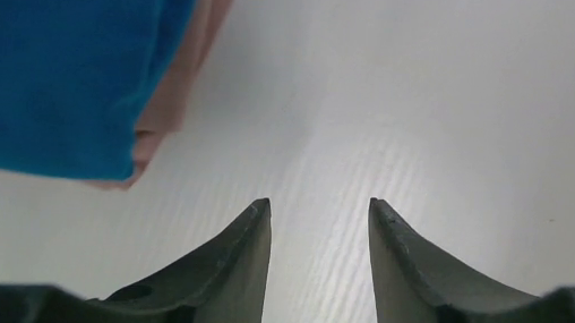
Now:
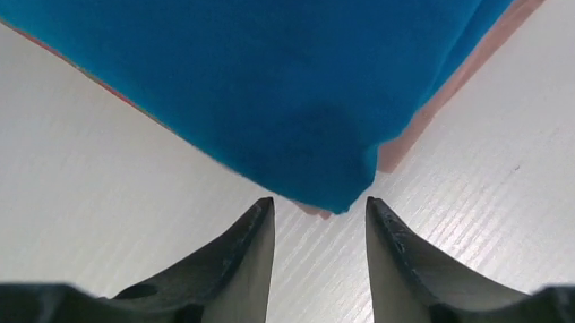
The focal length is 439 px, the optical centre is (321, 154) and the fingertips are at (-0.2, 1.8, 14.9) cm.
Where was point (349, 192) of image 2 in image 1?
[115, 156]
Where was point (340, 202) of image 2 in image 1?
[111, 167]
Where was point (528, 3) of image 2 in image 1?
out of view
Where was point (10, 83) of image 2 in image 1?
out of view
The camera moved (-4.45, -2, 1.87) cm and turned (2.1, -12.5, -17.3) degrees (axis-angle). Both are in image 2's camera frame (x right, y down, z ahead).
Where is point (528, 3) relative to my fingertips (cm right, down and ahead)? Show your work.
In image 1: out of view, so can't triangulate
Depth ~ 14.7 cm
Right of the camera = (x - centre x) * depth / focal length = (528 - 321) * 14.7 / 439 = 6.9 cm
Down from the camera = (y - centre y) * depth / focal length = (3 - 154) * 14.7 / 439 = -5.1 cm
From the fingertips = (right, down, depth) - fingertips = (6.9, -5.1, 14.7) - (-0.2, 1.8, 14.9) = (7.1, -6.9, -0.2) cm
Between the fingers? no
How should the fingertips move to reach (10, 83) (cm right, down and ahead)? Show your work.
In image 1: out of view, so can't triangulate
Depth ~ 17.4 cm
Right of the camera = (x - centre x) * depth / focal length = (10 - 321) * 17.4 / 439 = -12.3 cm
Down from the camera = (y - centre y) * depth / focal length = (83 - 154) * 17.4 / 439 = -2.8 cm
From the fingertips = (right, down, depth) - fingertips = (-12.3, -2.8, 17.4) - (-0.2, 1.8, 14.9) = (-12.1, -4.6, 2.5) cm
Between the fingers? no
